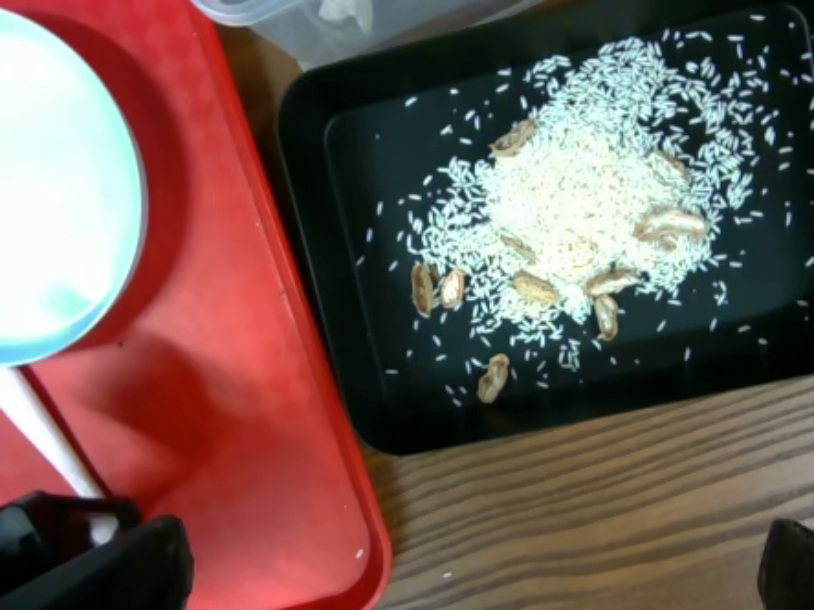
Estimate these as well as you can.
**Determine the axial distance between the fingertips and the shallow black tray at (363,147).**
248 millimeters

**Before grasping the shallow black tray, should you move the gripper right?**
no

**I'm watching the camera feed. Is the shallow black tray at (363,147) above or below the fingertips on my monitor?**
above

